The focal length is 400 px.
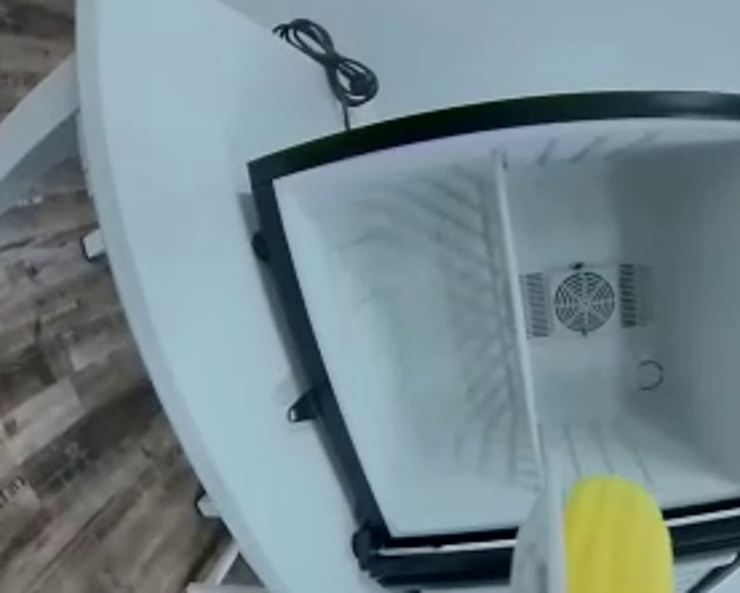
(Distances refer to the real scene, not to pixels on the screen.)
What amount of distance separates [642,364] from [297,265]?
447 millimetres

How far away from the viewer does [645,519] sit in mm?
108

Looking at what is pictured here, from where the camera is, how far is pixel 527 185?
18.66 inches

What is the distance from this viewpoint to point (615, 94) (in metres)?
0.26

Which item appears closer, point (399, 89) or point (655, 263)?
point (655, 263)

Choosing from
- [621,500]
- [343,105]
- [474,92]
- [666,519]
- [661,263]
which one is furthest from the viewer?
[474,92]

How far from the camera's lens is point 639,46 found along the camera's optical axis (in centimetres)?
62.8

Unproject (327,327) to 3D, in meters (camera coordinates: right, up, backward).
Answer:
(-0.038, -0.026, -0.374)

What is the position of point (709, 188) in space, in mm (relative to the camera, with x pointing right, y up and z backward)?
(326, 137, -323)

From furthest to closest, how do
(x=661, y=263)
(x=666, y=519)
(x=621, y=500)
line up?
(x=661, y=263), (x=666, y=519), (x=621, y=500)

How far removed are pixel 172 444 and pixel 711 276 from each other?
122.0 cm

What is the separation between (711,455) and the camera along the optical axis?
0.31 metres

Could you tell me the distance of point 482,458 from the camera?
472 millimetres

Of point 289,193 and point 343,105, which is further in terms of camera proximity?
point 343,105

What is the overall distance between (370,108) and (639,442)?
61.3 centimetres

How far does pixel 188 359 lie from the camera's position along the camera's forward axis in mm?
292

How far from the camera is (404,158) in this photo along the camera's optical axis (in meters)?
0.32

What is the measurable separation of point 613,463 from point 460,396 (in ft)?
0.78

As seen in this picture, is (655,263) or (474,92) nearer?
(655,263)

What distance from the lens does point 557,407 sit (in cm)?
51.0

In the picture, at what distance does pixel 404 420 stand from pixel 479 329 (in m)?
0.16

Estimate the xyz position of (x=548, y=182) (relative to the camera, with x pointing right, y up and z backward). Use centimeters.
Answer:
(20.3, 14.7, -46.4)

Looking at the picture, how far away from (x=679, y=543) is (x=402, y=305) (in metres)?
0.44
